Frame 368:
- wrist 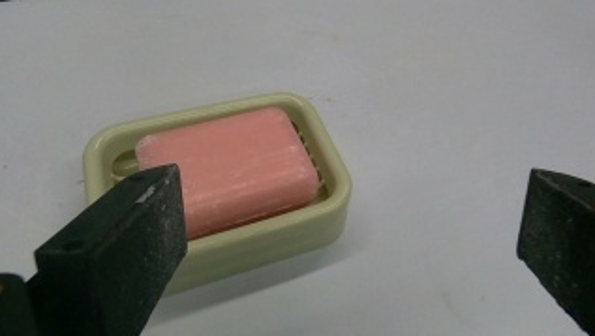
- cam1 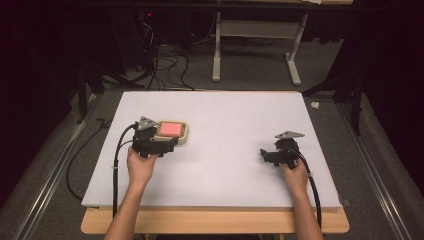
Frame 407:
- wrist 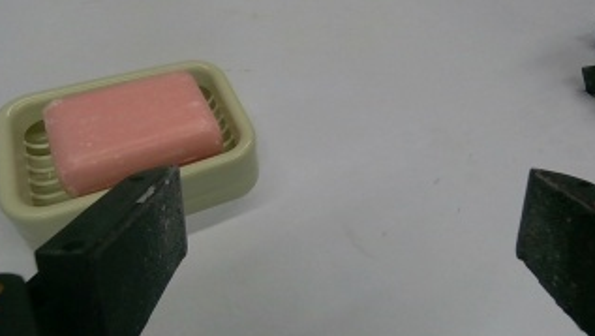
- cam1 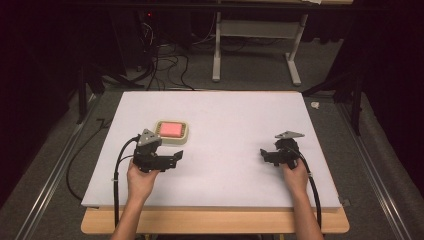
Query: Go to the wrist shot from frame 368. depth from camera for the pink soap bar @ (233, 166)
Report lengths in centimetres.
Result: Around 18.8 centimeters.
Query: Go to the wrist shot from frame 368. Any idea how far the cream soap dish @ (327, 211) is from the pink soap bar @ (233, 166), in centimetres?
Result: Roughly 4.9 centimeters.
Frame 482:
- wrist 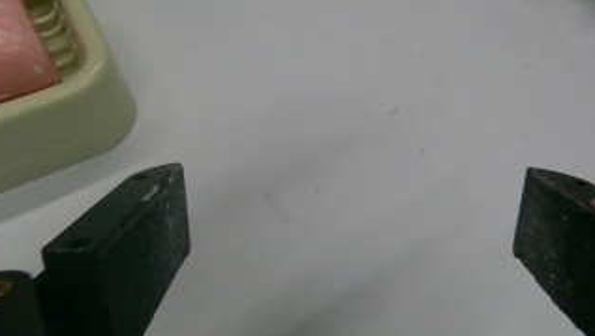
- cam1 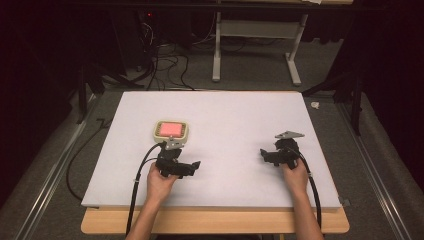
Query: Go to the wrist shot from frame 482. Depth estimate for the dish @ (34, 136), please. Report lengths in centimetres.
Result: Roughly 13.8 centimeters from the viewpoint.
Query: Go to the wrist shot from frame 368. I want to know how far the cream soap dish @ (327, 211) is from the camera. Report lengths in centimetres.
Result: The cream soap dish @ (327, 211) sits about 19.3 centimeters away.
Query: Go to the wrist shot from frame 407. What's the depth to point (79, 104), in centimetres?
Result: Looks like 20.3 centimeters.
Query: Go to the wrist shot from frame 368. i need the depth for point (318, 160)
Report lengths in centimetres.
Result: Close to 21.8 centimeters.
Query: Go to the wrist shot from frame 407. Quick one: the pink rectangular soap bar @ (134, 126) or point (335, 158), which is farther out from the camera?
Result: Point (335, 158) is further away.
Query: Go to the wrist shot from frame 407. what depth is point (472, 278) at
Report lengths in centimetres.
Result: Estimated at 21.5 centimeters.
